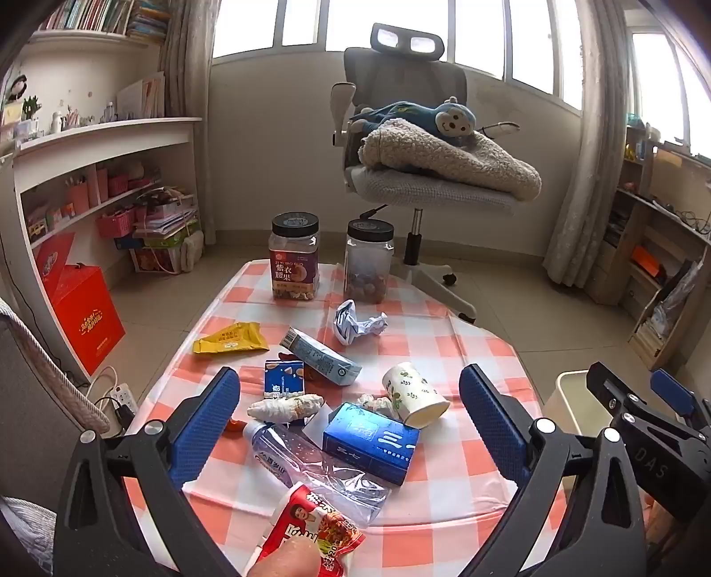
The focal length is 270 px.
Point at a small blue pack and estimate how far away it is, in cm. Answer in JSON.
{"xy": [284, 377], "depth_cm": 36.5}
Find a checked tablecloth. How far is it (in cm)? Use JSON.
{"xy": [445, 480], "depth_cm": 26.7}
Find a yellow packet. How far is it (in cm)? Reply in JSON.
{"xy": [230, 340], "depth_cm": 45.3}
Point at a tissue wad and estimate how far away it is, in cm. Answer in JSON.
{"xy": [287, 406], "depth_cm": 30.4}
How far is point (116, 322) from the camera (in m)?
0.733
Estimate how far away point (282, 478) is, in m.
0.233
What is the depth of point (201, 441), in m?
0.072
